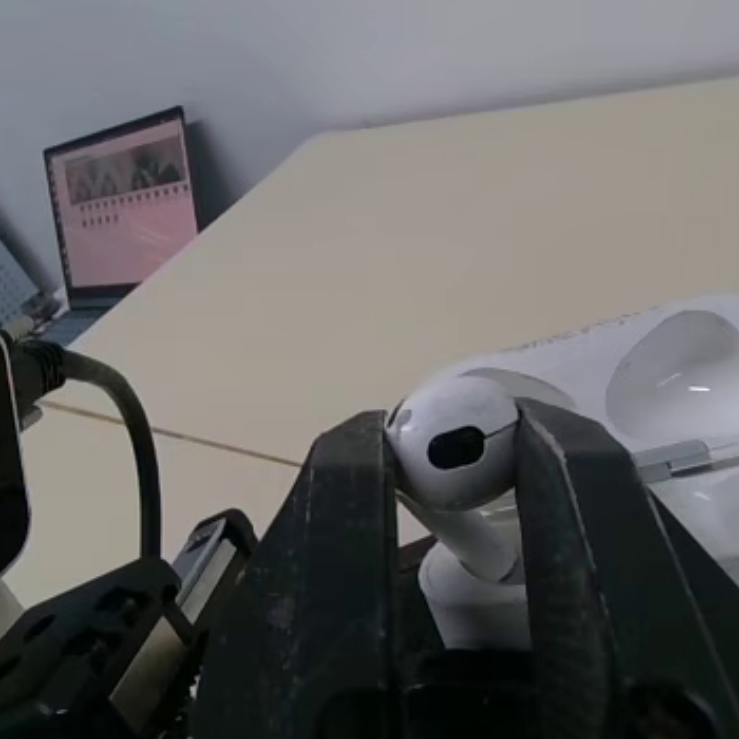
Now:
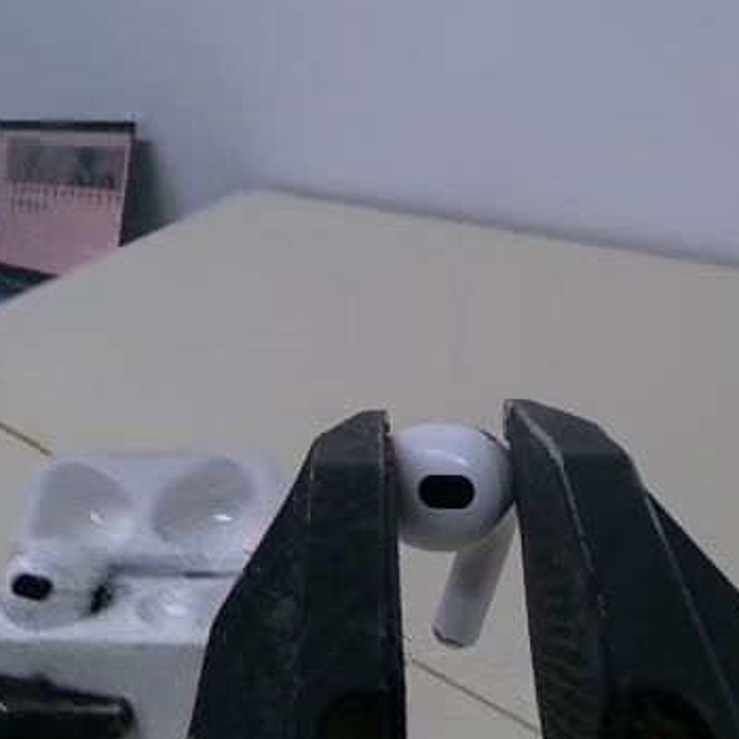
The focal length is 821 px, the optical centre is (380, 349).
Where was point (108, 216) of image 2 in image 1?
[180, 207]
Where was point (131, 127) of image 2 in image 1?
[179, 112]
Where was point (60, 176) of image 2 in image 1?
[121, 183]
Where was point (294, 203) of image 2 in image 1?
[364, 137]
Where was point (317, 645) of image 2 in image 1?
on the gripper
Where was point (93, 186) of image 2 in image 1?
[157, 183]
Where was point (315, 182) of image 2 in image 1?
[379, 110]
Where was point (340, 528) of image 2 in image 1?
on the gripper
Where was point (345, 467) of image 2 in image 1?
on the gripper
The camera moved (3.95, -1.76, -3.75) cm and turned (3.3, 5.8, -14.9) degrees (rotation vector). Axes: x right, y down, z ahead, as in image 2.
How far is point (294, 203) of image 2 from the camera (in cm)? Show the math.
Match in image 1: (364, 137)
Lens distortion: small
Corrected for the turn = (364, 137) rotated by (-3.3, -5.8, 14.9) degrees = (331, 178)
Parallax in x = 331 - 294 = 37 px
Pixels from centre = 331 - 380 = -49 px
Depth = (focal length × move right - pixels from centre × move ahead) / parallax = (821 × 3.95 - (-49) × (-3.75)) / 37 = (3242.95 - 183.75) / 37 = 3059.2 / 37 = 82.7 cm
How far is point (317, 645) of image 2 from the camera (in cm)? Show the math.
Match in image 1: it moves with the camera, so can't triangulate
Depth by eye ≈ 6.2 cm
